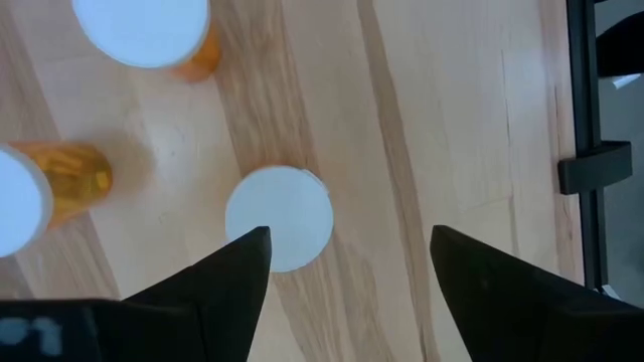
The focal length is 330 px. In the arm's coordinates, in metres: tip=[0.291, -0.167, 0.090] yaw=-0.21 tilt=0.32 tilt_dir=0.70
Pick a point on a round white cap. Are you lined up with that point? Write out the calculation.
Round white cap: pixel (148, 31)
Spot straight below the gripper: (334, 222)
Error right in the picture ≈ -0.069 m
Error up in the picture ≈ 0.073 m
Picture right, in the arm's axes = (cos(yaw), sin(yaw)) = (cos(-0.21), sin(-0.21)) = (0.978, -0.208)
Picture up, in the arm's axes = (-sin(yaw), cos(yaw)) = (0.208, 0.978)
Move = error right × picture right + error up × picture up = -0.069 × (0.978, -0.208) + 0.073 × (0.208, 0.978) = (-0.052, 0.086) m
Goal = tip + move = (0.291, -0.167) + (-0.052, 0.086) = (0.239, -0.081) m
Length of the move = √((-0.052)² + 0.086²) = 0.100 m
Lined up (within 0.02 m)? 0.100 ≥ 0.02, so no
